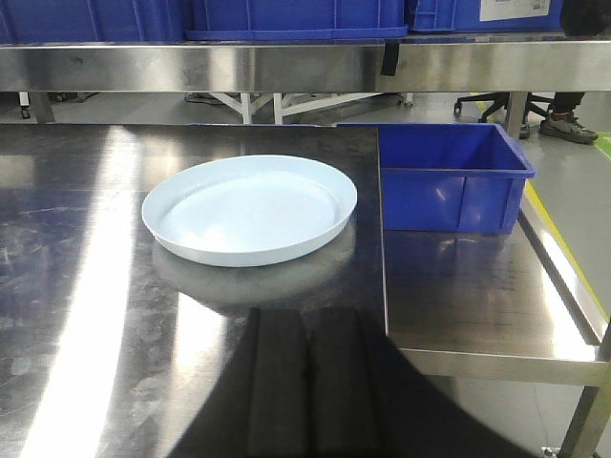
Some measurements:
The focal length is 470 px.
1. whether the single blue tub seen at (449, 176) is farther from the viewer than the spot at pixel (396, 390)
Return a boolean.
True
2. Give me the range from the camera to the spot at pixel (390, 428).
0.069 meters.
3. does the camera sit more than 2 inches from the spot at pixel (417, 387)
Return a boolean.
True
